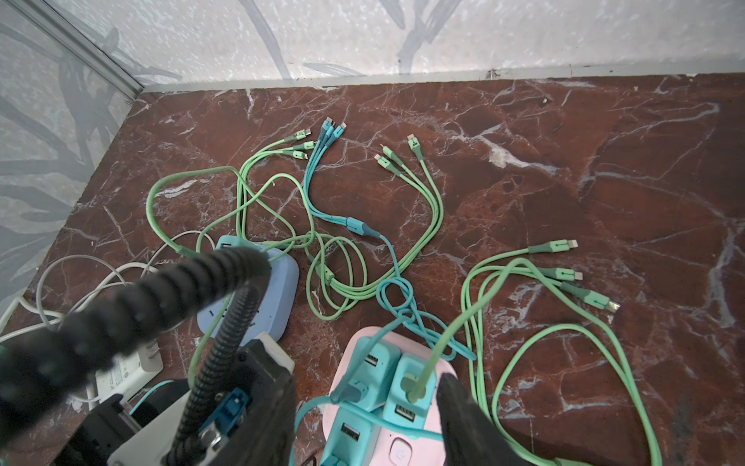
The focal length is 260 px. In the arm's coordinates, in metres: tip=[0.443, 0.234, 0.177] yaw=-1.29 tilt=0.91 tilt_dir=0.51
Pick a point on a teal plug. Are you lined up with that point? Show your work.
Teal plug: at (404, 413)
Where the gripper would land if lowered straight down: (398, 371)
Gap right in the picture: about 0.002 m
Gap up in the picture: about -0.022 m
Picture right, in the arm's axes = (cos(yaw), sin(yaw)) = (cos(-1.29), sin(-1.29)) = (0.277, -0.961)
Picture up, in the arm's axes = (-sin(yaw), cos(yaw)) = (0.961, 0.277)
Move = gap right * picture right + gap up * picture up = 0.002 * (0.277, -0.961) + (-0.022) * (0.961, 0.277) = (-0.021, -0.008) m
Goal = tip + move = (0.443, 0.234) + (-0.021, -0.008) = (0.422, 0.226) m
Distance to move = sqrt((-0.021)^2 + (-0.008)^2) = 0.022 m
Lined up (within 0.02 m)? 0.022 >= 0.02, so no
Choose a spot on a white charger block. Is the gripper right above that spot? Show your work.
White charger block: at (136, 367)
Where the gripper would land if lowered straight down: (398, 371)
Gap right in the picture: about -0.298 m
Gap up in the picture: about 0.000 m
Picture right, in the arm's axes = (cos(yaw), sin(yaw)) = (cos(-1.29), sin(-1.29)) = (0.277, -0.961)
Picture up, in the arm's axes = (-sin(yaw), cos(yaw)) = (0.961, 0.277)
Move = gap right * picture right + gap up * picture up = -0.298 * (0.277, -0.961) + 0.000 * (0.961, 0.277) = (-0.083, 0.286) m
Goal = tip + move = (0.443, 0.234) + (-0.083, 0.286) = (0.360, 0.520) m
Distance to move = sqrt((-0.083)^2 + 0.286^2) = 0.298 m
Lined up (within 0.02 m)? 0.298 >= 0.02, so no
